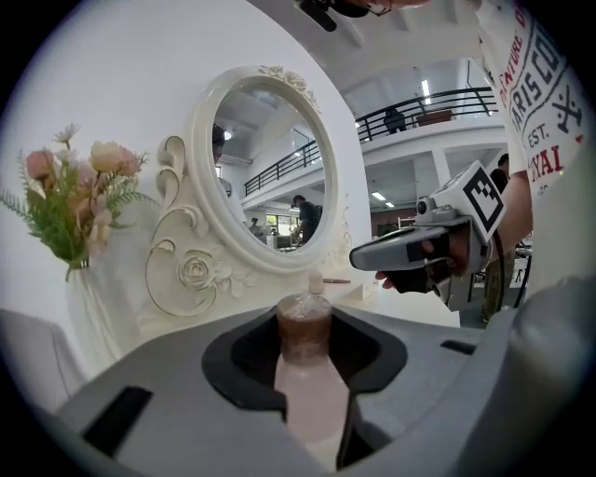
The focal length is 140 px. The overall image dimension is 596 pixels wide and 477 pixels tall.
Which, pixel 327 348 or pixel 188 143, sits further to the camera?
pixel 188 143

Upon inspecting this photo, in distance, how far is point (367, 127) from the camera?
2.681m

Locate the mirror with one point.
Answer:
(271, 177)

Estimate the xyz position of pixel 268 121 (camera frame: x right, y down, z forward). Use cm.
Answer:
(-9.7, -36.9, 36.6)

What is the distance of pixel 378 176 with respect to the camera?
3532 millimetres

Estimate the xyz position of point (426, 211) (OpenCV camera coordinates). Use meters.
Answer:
(0.172, -0.036, 0.150)

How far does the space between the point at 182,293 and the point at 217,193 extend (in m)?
0.183

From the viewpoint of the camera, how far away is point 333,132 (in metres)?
0.562

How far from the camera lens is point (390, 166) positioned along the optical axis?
2.657 metres

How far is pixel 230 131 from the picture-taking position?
26.8 cm

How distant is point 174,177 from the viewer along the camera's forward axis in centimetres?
17.6

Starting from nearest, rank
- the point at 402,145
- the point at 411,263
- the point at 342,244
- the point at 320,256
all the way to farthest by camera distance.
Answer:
the point at 411,263 < the point at 320,256 < the point at 342,244 < the point at 402,145

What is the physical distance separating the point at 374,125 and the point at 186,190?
419.7cm

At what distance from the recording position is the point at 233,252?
0.255 meters

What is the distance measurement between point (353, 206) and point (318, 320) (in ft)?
2.149

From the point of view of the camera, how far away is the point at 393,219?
17.719ft

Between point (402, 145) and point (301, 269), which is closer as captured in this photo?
point (301, 269)

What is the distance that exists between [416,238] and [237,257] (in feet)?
0.925
